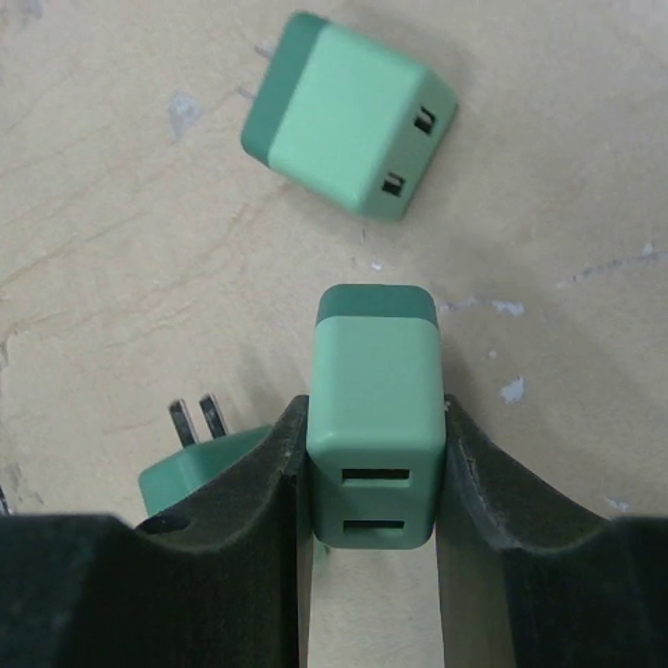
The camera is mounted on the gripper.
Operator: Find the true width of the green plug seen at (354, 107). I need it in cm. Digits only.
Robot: 4.9
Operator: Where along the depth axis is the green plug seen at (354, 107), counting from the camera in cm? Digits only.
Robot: 15.0
